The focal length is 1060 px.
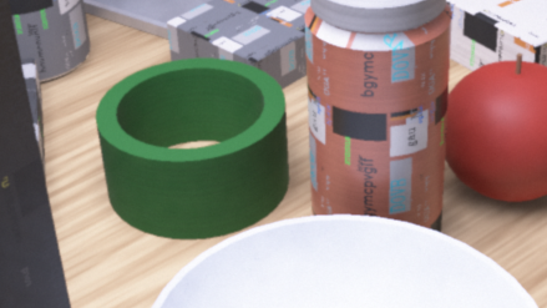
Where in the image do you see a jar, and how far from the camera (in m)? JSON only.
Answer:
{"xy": [378, 85], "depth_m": 0.444}

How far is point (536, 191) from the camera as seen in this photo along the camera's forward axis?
518 millimetres

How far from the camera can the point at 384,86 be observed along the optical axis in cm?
44.5

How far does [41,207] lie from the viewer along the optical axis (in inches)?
12.74

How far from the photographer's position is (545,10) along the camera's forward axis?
0.624 meters

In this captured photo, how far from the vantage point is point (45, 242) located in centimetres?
33.0

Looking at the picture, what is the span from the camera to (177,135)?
0.594 meters
